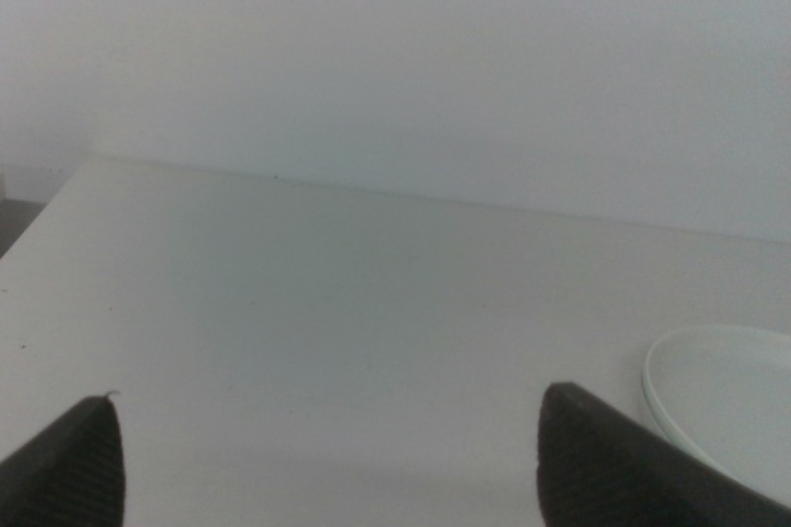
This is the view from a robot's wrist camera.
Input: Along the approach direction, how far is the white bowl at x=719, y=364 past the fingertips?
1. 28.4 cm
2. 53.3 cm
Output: 1. 28.4 cm
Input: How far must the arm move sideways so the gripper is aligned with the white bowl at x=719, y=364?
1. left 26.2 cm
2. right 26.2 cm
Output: 2. right 26.2 cm
